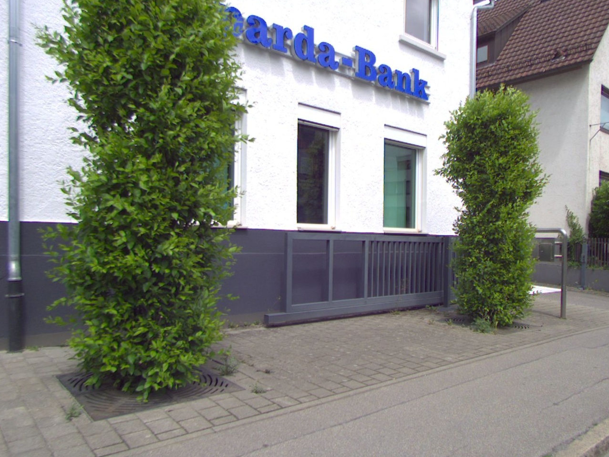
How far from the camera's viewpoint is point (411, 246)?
9393 millimetres

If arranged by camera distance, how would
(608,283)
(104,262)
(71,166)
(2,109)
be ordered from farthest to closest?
(608,283), (2,109), (71,166), (104,262)

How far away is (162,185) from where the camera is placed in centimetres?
393

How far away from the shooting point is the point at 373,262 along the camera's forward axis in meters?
8.68

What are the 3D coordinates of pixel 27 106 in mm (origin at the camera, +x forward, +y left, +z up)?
(5331, 3031, 1285)

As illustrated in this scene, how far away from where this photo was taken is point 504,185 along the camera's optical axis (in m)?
7.49

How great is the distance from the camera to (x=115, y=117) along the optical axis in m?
4.07

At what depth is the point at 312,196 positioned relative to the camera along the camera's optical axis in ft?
36.4

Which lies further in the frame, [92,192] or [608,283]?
[608,283]

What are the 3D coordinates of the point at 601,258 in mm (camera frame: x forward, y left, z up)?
(14099, -9025, -865)

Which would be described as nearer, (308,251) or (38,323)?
(38,323)

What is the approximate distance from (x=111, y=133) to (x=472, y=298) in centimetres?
609

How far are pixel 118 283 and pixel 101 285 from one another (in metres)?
0.13

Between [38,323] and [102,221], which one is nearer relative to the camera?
[102,221]

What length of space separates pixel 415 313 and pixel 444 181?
10.5ft

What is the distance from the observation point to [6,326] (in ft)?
16.7

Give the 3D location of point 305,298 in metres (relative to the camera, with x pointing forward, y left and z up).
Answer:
(7.65, -0.02, -1.10)

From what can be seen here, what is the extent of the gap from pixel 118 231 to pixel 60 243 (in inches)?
17.2

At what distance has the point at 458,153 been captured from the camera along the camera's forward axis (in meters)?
8.08

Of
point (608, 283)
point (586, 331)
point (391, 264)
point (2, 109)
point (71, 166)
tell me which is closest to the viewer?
point (71, 166)

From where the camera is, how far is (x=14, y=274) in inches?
197

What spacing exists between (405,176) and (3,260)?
7.27 meters

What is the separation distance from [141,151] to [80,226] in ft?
2.56
